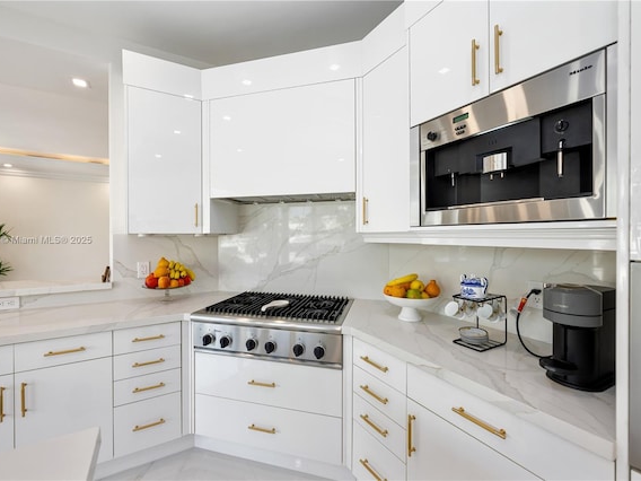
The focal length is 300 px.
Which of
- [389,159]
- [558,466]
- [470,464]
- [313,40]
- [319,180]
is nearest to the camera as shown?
[558,466]

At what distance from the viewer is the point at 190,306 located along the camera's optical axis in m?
1.97

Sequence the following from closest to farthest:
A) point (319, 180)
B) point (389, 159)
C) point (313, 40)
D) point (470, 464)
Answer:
point (470, 464)
point (389, 159)
point (319, 180)
point (313, 40)

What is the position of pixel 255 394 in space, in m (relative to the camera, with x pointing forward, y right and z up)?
(1.70, -0.37, -0.87)

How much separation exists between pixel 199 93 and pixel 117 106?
0.64 m

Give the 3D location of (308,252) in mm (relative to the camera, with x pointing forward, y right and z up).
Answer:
(2336, -97, -90)

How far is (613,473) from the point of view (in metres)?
0.70

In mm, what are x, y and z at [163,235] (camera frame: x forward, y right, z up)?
(2311, -1224, 40)

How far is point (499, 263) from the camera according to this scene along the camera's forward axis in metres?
1.50

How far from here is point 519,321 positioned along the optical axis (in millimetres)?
1410

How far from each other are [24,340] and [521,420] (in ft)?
6.69

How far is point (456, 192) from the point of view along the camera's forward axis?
1.29 metres

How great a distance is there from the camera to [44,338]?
1.44m

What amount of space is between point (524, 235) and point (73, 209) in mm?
4431

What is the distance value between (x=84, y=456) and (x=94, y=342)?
3.82 ft

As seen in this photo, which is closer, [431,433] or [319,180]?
[431,433]

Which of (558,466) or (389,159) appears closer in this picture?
(558,466)

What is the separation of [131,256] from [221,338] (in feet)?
3.45

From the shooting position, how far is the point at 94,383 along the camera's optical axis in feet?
5.09

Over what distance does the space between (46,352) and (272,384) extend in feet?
3.72

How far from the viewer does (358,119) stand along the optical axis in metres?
1.77

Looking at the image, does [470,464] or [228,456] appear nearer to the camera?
[470,464]

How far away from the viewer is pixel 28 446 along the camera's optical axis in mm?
627
